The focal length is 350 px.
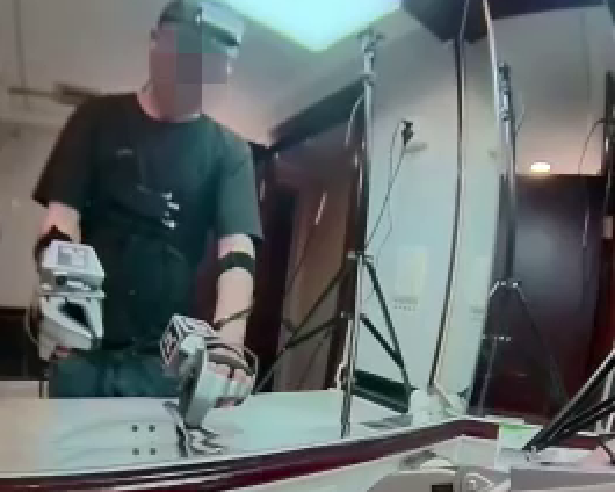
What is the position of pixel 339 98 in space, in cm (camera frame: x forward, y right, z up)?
(192.3, 18.3, 77.7)

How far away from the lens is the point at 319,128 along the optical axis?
79.62 inches

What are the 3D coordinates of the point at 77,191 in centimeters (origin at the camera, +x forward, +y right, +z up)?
(72.0, -51.2, 15.5)

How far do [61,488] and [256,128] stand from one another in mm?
2243

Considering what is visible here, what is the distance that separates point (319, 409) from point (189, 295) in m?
0.475

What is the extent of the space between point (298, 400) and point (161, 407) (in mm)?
417

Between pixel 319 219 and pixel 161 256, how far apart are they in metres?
1.295

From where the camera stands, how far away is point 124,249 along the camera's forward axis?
771 mm

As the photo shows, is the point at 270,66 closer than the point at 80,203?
No

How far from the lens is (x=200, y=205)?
89.6cm

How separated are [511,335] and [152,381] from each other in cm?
92.3

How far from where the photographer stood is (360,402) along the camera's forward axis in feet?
3.252

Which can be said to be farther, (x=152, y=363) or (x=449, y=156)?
(x=449, y=156)

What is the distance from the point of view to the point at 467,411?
581 mm

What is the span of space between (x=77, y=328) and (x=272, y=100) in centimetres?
184.3

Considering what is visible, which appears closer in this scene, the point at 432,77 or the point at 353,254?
the point at 353,254

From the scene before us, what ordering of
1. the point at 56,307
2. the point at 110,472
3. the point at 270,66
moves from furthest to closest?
the point at 270,66, the point at 56,307, the point at 110,472

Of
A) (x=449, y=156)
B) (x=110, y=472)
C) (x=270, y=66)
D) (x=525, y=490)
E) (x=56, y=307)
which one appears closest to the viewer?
(x=525, y=490)

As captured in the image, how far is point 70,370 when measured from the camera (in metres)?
0.677

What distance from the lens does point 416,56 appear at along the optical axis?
1216 millimetres

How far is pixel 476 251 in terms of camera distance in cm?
94.7

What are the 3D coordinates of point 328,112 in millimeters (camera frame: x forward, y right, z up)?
(1986, 124, 725)

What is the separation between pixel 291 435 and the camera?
26.96 inches
